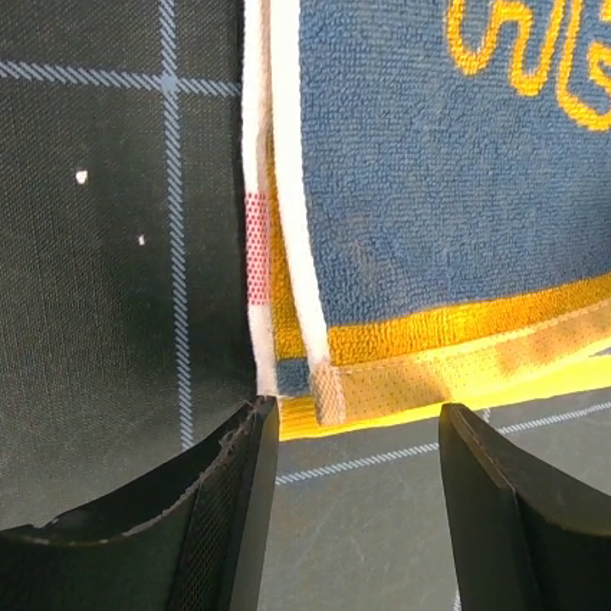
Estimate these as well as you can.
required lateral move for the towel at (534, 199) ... right
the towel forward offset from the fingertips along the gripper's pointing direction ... 6.1 cm
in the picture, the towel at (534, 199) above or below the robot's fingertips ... above
